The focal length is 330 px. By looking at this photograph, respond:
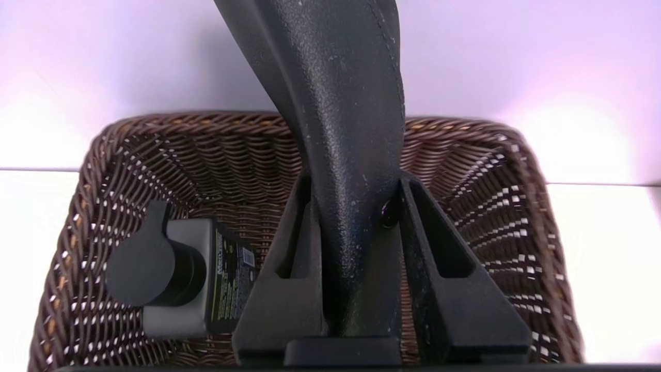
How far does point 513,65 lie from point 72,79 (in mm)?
280

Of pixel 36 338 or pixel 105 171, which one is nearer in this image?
pixel 36 338

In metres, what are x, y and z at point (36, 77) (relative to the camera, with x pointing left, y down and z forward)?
(0.190, -0.072, 0.214)

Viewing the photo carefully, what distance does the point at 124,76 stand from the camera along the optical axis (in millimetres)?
212

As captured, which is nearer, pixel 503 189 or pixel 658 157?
pixel 503 189

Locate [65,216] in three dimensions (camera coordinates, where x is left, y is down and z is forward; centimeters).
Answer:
(25.5, 2.7, 31.7)

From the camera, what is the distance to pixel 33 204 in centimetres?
32.1

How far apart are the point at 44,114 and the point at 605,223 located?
0.496 m

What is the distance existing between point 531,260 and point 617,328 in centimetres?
15.9

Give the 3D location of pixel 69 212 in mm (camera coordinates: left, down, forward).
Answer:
(161, 15, 205)

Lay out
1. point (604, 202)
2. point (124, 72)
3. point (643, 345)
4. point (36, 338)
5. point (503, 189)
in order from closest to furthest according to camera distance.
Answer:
point (36, 338)
point (124, 72)
point (503, 189)
point (643, 345)
point (604, 202)

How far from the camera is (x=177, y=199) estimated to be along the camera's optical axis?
0.287 m

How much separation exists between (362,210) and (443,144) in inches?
6.35

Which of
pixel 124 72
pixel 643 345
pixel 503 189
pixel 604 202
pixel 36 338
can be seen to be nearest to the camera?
pixel 36 338

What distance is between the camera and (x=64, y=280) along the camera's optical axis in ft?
0.631

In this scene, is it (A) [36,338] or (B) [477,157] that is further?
(B) [477,157]

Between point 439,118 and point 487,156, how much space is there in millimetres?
45

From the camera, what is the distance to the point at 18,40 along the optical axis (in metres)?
0.187

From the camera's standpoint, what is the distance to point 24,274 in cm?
29.5

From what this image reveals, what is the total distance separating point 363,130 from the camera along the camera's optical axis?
92mm

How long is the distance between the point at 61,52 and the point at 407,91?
0.695 feet

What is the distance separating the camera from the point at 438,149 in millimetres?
243

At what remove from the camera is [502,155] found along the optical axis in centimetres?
23.0
